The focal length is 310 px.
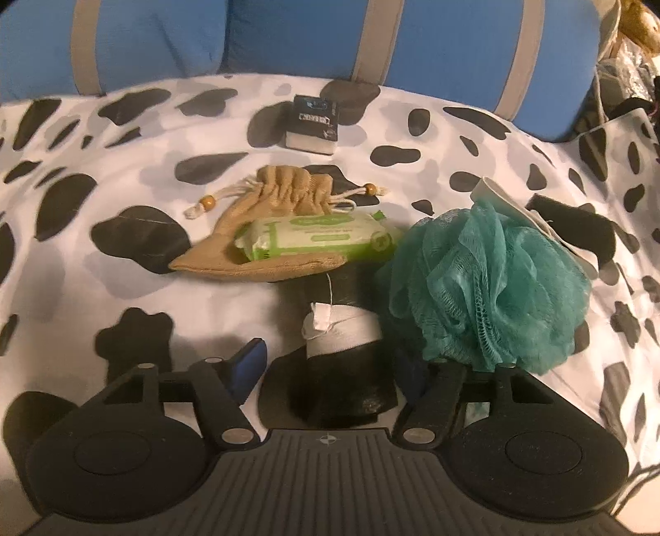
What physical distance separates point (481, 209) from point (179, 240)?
195mm

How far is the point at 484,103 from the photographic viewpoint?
0.355 metres

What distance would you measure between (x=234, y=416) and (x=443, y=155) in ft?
1.087

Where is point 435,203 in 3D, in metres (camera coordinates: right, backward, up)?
(0.100, -0.267, 0.066)

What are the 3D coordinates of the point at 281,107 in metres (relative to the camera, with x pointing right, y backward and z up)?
(-0.050, -0.294, 0.181)

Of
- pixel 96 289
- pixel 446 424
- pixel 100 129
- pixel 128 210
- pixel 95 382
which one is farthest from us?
pixel 100 129

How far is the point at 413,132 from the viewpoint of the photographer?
1.036 feet

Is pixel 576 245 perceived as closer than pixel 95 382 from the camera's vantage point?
No

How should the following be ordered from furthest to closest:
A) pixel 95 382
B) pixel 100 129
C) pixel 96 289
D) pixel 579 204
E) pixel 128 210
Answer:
pixel 579 204 → pixel 100 129 → pixel 128 210 → pixel 96 289 → pixel 95 382

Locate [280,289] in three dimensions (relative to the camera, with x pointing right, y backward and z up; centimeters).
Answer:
(-3.0, -19.4, -0.9)

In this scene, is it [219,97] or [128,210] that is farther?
[219,97]

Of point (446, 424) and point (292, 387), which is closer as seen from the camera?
point (446, 424)

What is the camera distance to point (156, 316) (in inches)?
6.66

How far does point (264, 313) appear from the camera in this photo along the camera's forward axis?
18.5 cm

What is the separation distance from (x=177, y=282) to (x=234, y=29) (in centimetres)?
33.3

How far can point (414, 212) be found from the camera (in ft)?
0.837

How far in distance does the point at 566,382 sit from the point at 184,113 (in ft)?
1.425

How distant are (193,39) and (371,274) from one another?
0.361 metres

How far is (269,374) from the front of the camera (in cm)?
16.5

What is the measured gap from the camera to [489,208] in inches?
5.42

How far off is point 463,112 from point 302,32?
23.4 centimetres

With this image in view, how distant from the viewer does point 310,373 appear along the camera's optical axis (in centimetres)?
15.3

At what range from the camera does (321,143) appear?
270 mm
